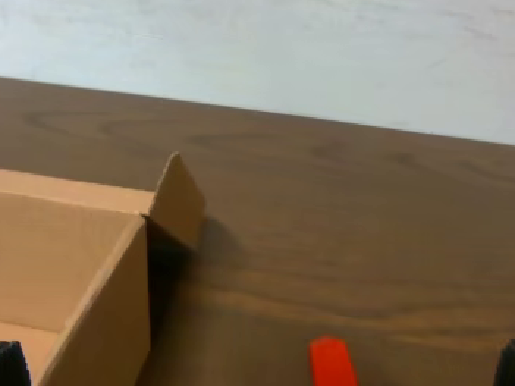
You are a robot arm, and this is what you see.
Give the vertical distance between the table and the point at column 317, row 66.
6.6 centimetres
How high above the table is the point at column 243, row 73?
4.7 centimetres
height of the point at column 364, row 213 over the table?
0.0 centimetres
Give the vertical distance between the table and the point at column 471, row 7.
15.1 centimetres
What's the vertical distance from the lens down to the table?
23.7 centimetres
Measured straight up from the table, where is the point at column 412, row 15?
13.6 centimetres
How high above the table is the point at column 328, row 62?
7.2 centimetres
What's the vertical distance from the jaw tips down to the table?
15.6 centimetres
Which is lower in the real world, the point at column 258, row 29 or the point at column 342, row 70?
The point at column 342, row 70
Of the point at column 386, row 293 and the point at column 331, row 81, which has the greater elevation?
The point at column 331, row 81
